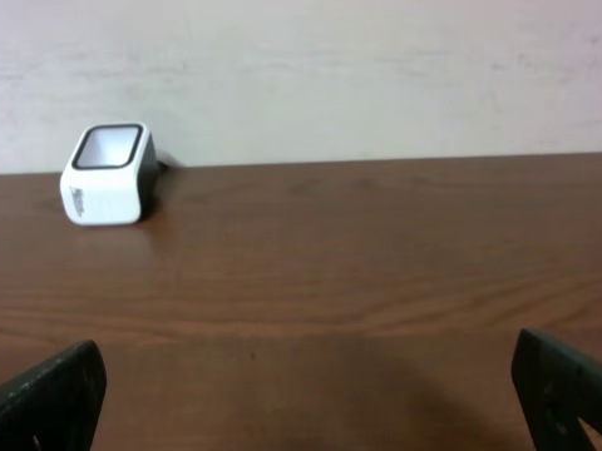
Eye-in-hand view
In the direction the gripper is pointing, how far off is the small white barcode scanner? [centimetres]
35.3 cm
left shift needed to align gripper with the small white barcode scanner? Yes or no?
yes
